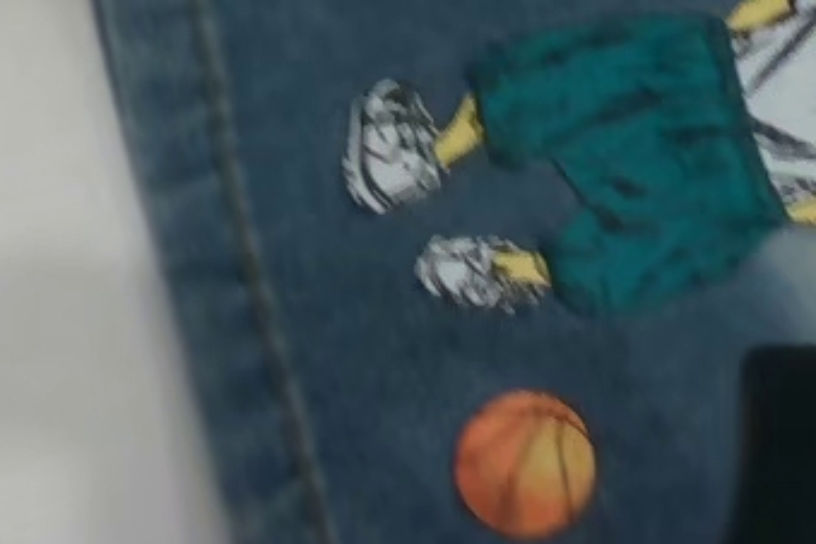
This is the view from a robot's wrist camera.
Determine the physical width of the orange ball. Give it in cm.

2.5 centimeters

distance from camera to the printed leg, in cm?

28.2 centimeters

